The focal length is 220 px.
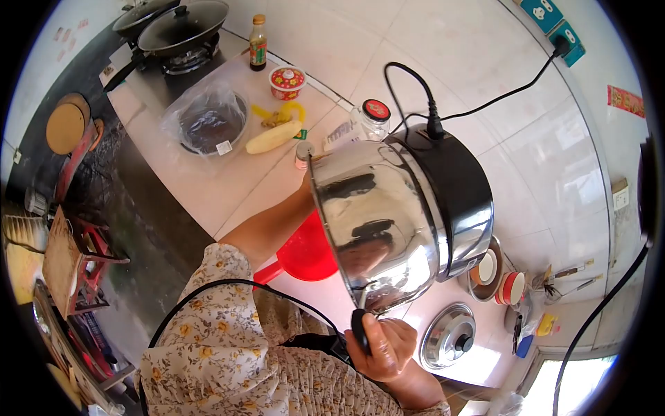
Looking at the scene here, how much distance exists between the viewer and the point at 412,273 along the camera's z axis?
254 millimetres

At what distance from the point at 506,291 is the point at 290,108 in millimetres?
1052

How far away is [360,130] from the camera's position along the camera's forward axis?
56.1 cm

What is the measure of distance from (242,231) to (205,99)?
0.355 meters

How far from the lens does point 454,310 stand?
0.602 metres

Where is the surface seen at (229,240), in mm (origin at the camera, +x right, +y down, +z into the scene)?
(-144, 68, 285)

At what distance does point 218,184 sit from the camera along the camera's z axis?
0.525m

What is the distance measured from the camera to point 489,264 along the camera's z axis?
0.617 m

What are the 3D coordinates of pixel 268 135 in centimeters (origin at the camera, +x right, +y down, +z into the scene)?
(-16.8, -16.3, 56.4)

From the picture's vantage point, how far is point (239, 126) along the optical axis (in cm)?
50.2

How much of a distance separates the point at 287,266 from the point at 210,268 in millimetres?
255

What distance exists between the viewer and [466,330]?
1.779 ft

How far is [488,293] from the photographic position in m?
0.597

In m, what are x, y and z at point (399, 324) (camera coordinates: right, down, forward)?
(0.083, 0.153, 0.208)

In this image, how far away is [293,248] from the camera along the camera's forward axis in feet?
1.673
